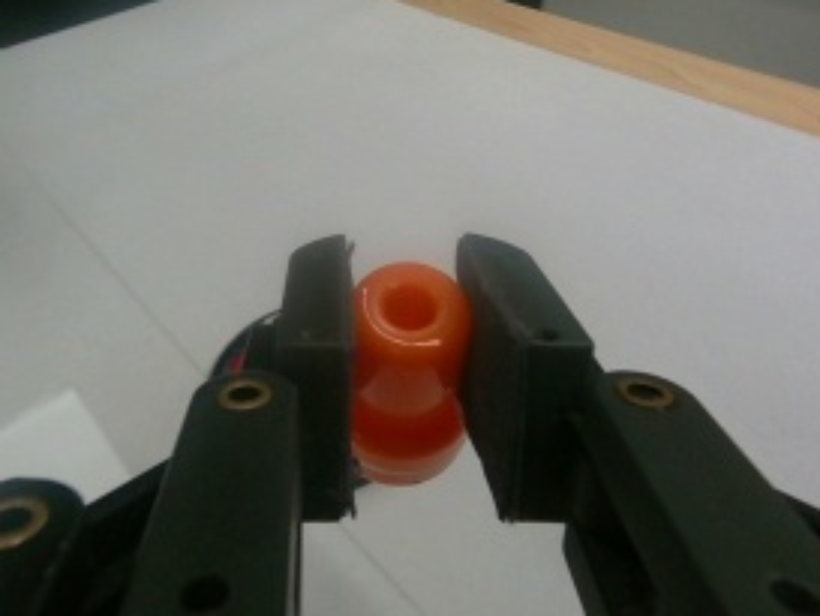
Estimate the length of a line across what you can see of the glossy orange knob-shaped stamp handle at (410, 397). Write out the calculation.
Real span ≈ 3.3 cm
Edge pixels: (409, 482), (413, 263)
Span in the image = √((413 − 409)² + (482 − 263)²) = 219 px
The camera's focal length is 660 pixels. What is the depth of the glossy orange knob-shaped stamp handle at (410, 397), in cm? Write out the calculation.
Depth = focal length × real span ÷ span in the image = 660 × 3.3 ÷ 219 = 9.9 cm
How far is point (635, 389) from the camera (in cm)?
7.1
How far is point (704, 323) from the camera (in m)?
0.23
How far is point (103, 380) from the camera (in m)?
0.23
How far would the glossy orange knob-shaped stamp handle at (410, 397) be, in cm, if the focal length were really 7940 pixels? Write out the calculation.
Depth = focal length × real span ÷ span in the image = 7940 × 3.3 ÷ 219 = 119.6 cm
